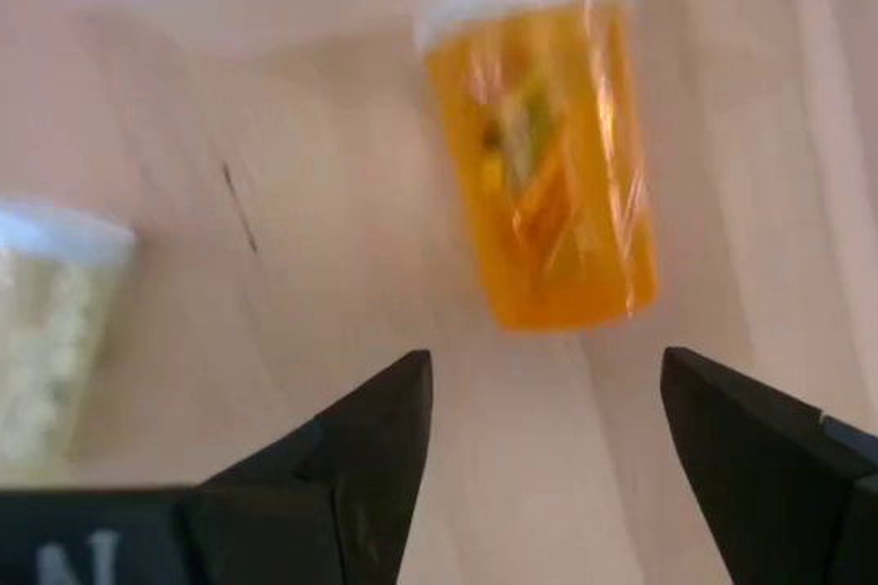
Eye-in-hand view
What's the fingertip-to-target distance if the target is the yellowish bottle at [34, 325] in metres? Answer: 0.114 meters
What's the fingertip-to-target distance if the target is the orange bottle at [542, 171] in metres? Answer: 0.043 meters
